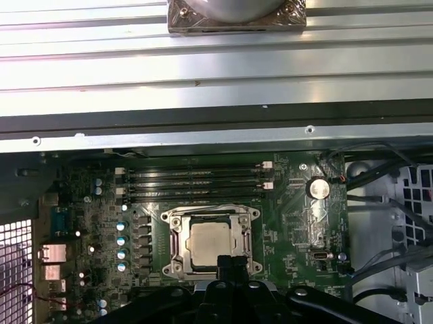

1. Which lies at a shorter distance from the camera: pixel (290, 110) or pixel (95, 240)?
pixel (290, 110)
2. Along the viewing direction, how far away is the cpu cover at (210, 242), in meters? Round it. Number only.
0.27
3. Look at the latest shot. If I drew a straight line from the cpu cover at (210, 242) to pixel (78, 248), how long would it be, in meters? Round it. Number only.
0.14
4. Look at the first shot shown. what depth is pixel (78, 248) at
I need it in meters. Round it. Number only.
0.28
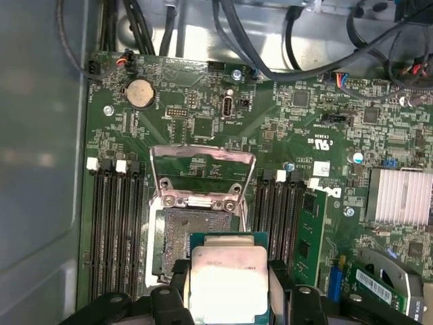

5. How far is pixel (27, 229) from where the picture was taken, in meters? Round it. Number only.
0.15
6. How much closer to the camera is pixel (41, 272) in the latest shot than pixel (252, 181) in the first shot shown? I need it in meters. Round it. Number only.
0.11
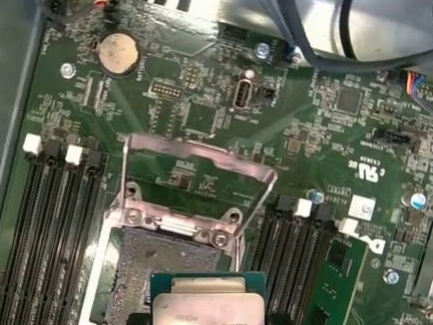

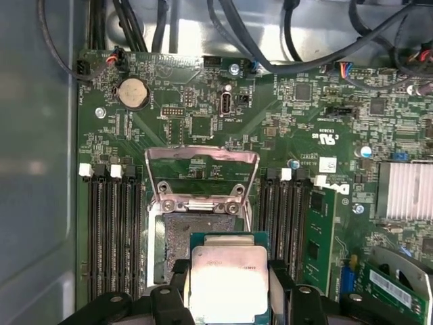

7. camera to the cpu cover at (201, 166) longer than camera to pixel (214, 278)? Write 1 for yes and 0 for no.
1
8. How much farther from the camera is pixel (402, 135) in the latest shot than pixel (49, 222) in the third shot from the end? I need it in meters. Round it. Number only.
0.03
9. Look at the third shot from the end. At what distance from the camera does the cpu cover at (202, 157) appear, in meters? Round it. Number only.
0.21
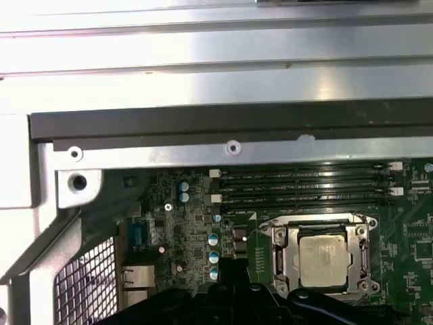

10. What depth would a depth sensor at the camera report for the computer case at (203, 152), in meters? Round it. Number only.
0.08
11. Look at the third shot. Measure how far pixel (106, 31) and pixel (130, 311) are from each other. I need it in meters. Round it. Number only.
0.15
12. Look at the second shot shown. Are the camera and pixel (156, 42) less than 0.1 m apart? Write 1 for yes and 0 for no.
0
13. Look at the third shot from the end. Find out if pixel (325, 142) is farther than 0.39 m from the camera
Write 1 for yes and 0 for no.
0
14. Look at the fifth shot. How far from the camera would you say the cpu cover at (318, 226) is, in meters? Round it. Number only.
0.23
